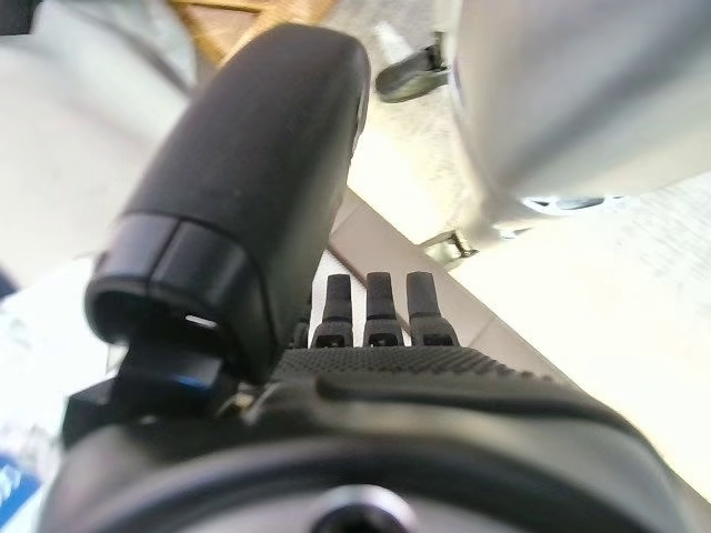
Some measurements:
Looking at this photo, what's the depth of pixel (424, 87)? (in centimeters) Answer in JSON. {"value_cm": 61.9}
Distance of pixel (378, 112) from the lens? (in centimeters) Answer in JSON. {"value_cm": 66.7}
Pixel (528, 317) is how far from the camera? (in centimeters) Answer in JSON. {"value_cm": 62.1}
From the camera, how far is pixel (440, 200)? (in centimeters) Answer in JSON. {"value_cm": 64.2}
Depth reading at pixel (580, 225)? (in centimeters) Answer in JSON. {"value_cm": 58.3}
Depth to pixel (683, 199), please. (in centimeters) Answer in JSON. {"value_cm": 53.8}
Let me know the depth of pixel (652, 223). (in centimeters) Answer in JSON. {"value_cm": 55.3}
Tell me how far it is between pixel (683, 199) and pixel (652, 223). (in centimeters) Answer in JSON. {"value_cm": 5.9}
